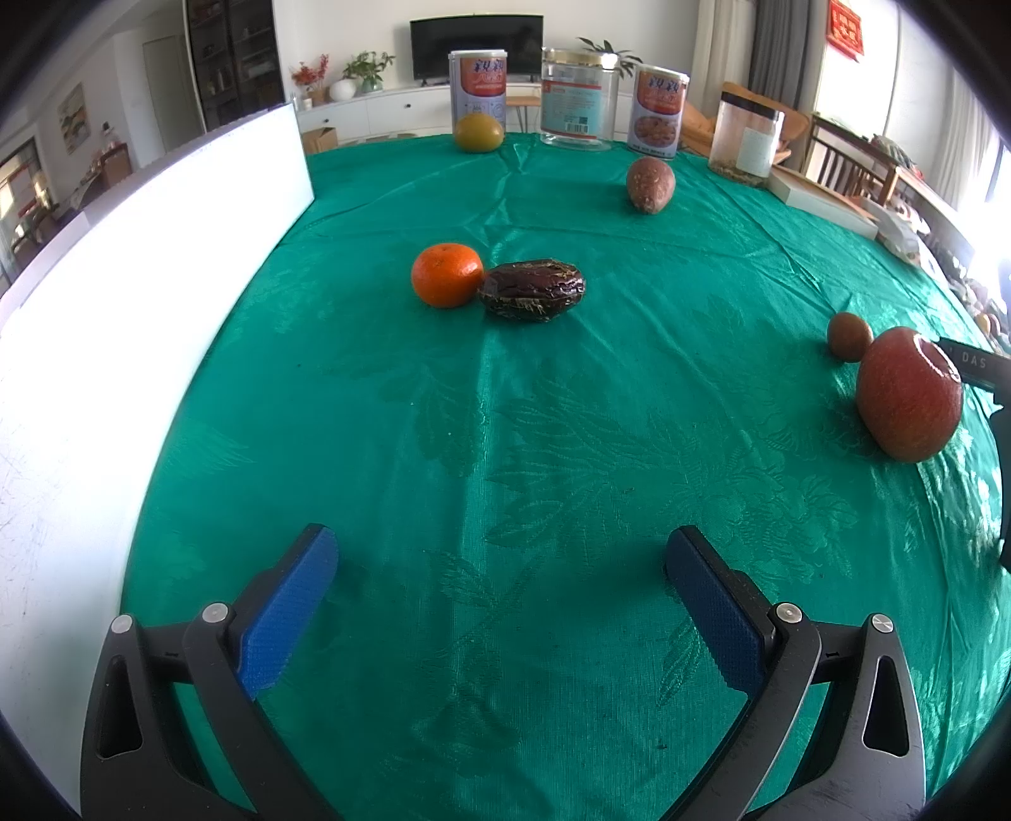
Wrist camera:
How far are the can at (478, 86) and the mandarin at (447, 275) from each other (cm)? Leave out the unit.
29.9
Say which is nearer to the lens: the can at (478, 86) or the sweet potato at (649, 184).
sweet potato
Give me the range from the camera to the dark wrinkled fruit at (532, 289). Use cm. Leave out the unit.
13.9
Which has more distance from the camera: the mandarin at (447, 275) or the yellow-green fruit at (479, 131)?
yellow-green fruit
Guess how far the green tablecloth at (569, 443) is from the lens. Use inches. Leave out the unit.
4.8
